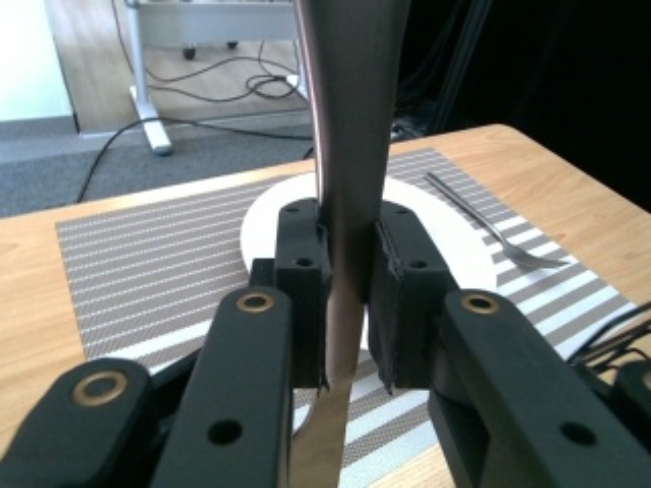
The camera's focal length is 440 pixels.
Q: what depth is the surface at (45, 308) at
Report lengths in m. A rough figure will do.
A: Approximately 0.3 m
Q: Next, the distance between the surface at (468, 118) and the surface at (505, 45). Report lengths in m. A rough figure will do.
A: Approximately 0.3 m
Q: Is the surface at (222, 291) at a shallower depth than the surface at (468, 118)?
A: Yep
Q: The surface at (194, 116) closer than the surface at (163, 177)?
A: Nope
